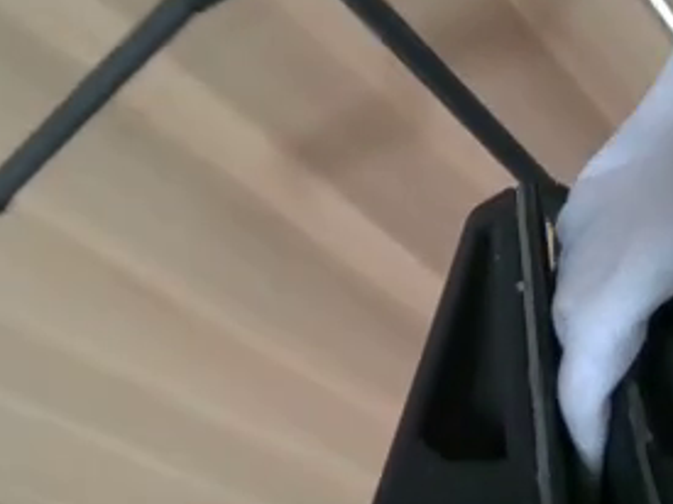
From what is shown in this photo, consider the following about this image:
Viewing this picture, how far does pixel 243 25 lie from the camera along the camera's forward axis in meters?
0.79

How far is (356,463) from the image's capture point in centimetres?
125.4

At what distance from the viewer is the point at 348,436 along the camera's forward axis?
1.22m

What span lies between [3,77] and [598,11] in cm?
58.1

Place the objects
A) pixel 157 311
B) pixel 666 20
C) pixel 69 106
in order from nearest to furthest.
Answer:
1. pixel 69 106
2. pixel 666 20
3. pixel 157 311

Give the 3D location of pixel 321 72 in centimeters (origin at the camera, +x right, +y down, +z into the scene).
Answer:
(-1.1, -18.0, 81.7)

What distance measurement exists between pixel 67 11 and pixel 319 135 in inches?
10.11

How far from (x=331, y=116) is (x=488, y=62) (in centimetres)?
17.1

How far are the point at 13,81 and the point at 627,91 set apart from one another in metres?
0.62

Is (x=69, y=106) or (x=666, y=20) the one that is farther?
(x=666, y=20)

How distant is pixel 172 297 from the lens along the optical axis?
40.27 inches

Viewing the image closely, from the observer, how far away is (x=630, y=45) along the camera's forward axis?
778 millimetres

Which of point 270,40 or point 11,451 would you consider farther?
point 11,451

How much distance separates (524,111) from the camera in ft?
2.76

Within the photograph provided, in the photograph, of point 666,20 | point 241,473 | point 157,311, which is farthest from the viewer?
point 241,473

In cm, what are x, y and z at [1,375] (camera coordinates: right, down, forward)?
(-41.4, 15.6, 110.9)

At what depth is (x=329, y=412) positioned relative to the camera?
1.18 metres

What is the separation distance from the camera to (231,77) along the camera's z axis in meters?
0.82

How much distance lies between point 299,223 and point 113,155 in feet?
0.68

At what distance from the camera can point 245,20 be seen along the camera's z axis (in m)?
0.78

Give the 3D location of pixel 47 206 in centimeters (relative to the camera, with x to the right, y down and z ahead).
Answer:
(-30.2, -4.9, 93.3)

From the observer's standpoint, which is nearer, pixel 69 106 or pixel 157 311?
pixel 69 106

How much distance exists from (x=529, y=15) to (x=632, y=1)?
4.04 inches
